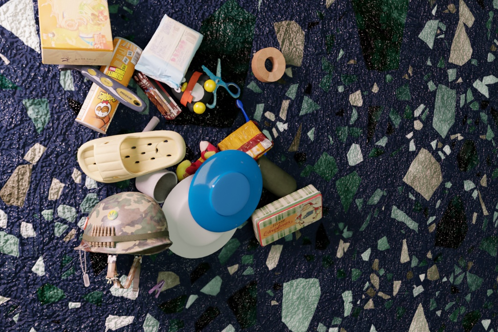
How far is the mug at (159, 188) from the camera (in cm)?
105.8
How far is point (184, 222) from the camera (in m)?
1.092
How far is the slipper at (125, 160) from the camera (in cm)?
97.8
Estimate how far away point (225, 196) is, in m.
1.078
